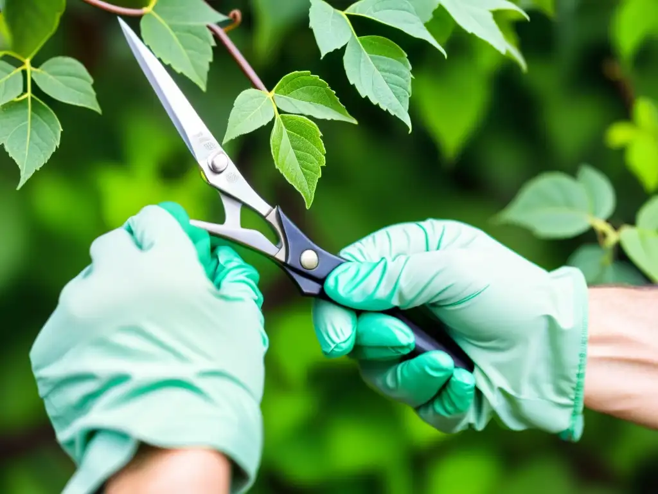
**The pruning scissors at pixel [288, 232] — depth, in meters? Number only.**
0.443

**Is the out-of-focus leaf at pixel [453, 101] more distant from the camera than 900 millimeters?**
no

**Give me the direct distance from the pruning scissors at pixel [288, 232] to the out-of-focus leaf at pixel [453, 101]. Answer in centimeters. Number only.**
16.6

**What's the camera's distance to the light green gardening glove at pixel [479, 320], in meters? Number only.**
0.466

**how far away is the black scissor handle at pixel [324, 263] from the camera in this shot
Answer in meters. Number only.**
0.452

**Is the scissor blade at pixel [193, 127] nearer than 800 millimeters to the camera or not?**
yes

